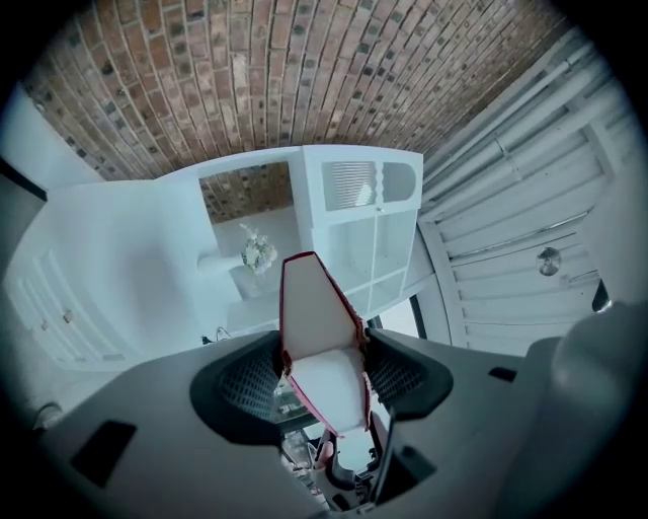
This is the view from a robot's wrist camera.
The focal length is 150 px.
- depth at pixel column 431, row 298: 1.68 metres
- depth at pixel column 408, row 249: 0.94 metres
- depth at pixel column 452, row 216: 1.42 metres
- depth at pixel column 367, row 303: 1.01 metres
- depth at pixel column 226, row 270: 0.63 metres
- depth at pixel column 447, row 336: 1.54 metres
